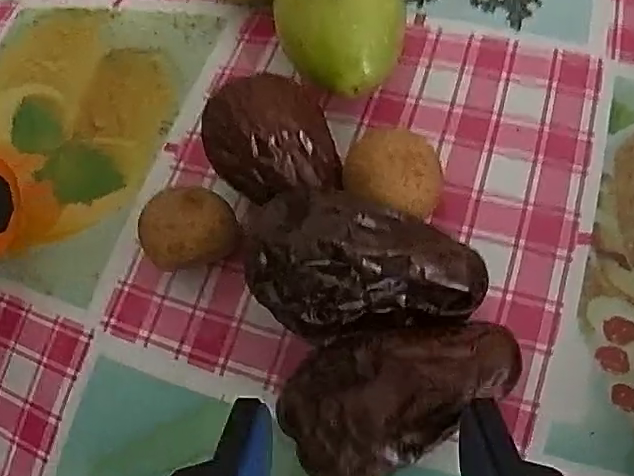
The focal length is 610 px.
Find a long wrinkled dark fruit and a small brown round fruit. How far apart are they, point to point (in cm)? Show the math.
Long wrinkled dark fruit: at (337, 263), depth ~ 13.0 cm
Small brown round fruit: at (187, 223), depth ~ 15.4 cm
Offset across the image ~ 4.1 cm
Depth offset = 15.4 - 13.0 = 2.4 cm
Total distance = sqrt(offset across the image**2 + depth offset**2) = sqrt(4.1**2 + 2.4**2) = 4.8 cm
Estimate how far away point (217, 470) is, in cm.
9.0
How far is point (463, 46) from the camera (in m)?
0.186
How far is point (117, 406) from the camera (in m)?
0.159
